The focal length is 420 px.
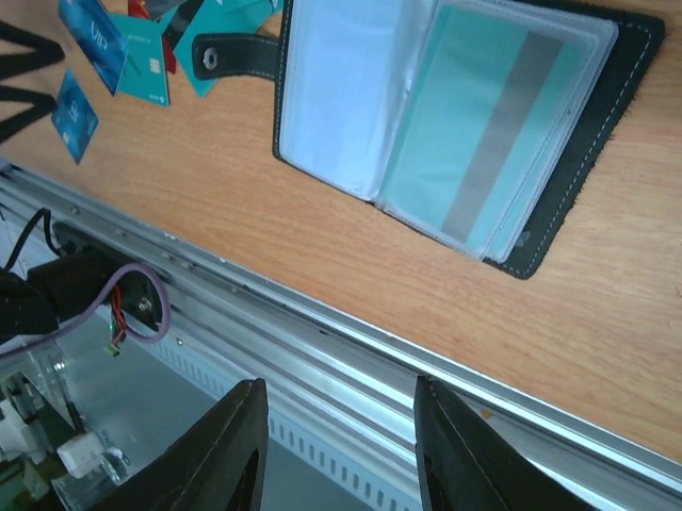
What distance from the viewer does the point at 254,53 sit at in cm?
21.9

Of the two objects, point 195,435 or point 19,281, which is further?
point 19,281

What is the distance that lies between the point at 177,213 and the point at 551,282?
0.911 feet

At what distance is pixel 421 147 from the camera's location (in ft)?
0.60

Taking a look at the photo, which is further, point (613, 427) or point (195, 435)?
point (613, 427)

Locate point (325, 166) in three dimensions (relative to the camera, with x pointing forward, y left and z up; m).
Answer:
(0.217, 0.006, 0.044)

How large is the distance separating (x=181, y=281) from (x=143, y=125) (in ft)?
0.45

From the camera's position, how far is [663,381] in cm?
17.0

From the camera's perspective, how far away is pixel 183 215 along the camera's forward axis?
0.34 metres

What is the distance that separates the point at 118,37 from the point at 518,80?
28.1 cm

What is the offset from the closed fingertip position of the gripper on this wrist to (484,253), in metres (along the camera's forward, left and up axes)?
(0.089, -0.064, 0.033)

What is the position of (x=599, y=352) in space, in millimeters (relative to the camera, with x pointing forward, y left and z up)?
(181, -114, -44)

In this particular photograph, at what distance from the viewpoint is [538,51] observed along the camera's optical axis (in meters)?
0.14

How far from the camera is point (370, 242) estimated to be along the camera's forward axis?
233 mm

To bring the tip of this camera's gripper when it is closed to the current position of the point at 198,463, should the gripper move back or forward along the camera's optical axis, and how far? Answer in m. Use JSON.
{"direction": "back", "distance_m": 0.036}

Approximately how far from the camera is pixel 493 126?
161 millimetres

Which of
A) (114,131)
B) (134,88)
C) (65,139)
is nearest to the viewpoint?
(134,88)

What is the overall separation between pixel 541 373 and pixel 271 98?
0.20 m

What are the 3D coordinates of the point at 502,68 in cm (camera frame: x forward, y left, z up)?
(15.2, -6.0, 6.7)

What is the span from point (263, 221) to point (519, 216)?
6.53 inches

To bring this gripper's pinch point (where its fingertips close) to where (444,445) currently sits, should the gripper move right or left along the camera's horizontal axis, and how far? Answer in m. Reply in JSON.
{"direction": "right", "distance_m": 0.018}

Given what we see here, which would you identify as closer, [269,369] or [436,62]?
[436,62]

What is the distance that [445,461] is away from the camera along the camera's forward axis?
7.4cm

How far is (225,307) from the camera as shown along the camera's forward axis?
348 mm

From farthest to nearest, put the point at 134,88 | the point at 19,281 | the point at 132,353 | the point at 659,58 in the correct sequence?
1. the point at 132,353
2. the point at 19,281
3. the point at 134,88
4. the point at 659,58

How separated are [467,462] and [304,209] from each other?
20.4 centimetres

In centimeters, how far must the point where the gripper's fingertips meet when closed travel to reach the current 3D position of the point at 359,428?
22.4
